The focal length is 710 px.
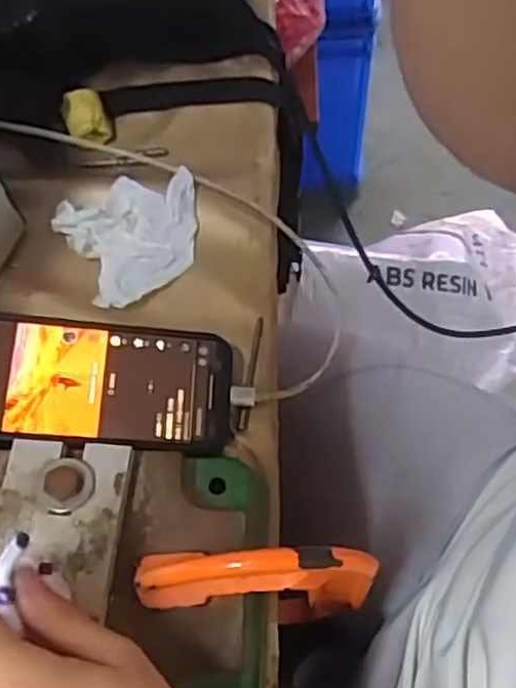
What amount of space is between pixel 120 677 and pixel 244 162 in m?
0.372

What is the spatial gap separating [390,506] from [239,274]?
0.652 ft

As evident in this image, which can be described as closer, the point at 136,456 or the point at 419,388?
the point at 136,456

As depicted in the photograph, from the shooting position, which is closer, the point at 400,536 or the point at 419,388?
the point at 400,536

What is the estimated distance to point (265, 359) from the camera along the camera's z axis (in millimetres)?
460

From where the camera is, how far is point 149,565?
341mm

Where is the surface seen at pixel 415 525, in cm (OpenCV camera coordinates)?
(11.6, 13.5, 49.6)

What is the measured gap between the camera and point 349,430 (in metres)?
0.554

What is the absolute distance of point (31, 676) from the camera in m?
0.252

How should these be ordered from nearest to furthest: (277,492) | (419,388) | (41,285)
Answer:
(277,492) < (41,285) < (419,388)

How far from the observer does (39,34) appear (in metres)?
0.519

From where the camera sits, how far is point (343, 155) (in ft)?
4.583

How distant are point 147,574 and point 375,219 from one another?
1.274 m

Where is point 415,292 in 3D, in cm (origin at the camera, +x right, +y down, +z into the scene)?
(23.6, -6.8, 105.3)

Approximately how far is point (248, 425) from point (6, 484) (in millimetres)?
139

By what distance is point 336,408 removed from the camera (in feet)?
1.857

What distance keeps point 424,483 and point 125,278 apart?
25.7 cm

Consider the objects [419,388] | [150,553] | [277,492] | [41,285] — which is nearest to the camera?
[150,553]

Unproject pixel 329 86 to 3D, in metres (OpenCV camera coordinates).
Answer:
(0.127, -0.415, 1.265)

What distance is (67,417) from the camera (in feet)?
1.356

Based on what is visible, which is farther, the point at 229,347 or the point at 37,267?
the point at 37,267

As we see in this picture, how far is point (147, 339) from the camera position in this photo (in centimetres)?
44.1

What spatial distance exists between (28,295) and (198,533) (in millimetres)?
215
